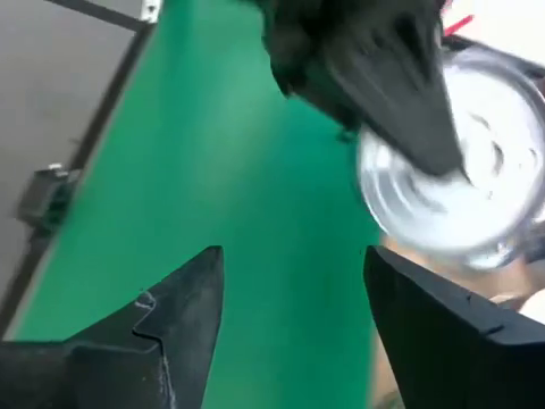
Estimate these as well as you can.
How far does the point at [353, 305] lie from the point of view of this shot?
Approximately 45.0 cm.
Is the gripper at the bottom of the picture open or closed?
The gripper is open, with a wide gap between its two black fingers.
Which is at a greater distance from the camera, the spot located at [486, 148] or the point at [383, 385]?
That would be the point at [383, 385].
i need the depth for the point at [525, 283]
It's about 33.1 cm away.
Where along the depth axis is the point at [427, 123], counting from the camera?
Looks like 16.0 cm.
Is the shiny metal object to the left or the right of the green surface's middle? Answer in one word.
Right
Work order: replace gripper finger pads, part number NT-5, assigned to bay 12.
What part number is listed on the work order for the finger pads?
The part number listed is NT-5.
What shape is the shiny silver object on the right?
It is round.
